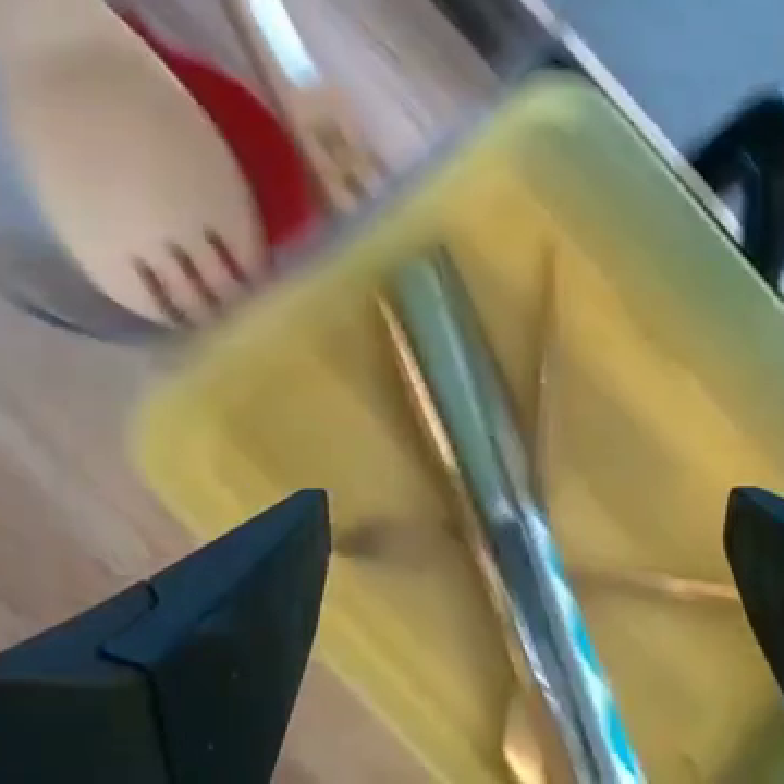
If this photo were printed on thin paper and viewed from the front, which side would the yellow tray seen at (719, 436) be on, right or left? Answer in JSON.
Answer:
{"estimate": "right"}
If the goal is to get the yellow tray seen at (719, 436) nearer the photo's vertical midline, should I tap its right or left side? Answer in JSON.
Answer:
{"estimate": "right"}
